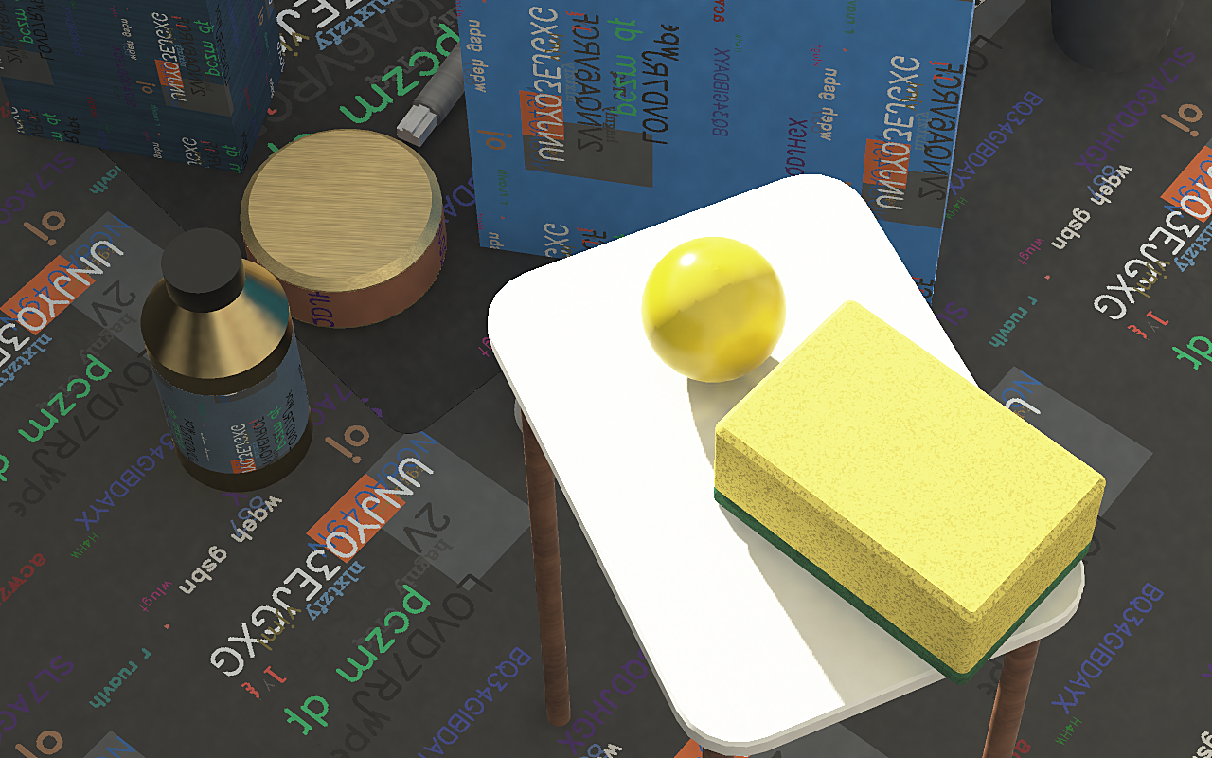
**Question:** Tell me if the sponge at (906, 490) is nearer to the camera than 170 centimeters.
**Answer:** yes

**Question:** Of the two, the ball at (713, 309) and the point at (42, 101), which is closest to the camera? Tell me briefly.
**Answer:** The ball at (713, 309) sits closer.

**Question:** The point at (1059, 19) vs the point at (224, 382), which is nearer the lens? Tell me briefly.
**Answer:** Closer: the point at (224, 382)

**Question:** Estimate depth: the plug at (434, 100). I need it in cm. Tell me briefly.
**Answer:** 120.4 centimeters.

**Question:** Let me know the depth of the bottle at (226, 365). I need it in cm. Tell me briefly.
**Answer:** It's roughly 104.2 centimeters from the lens.

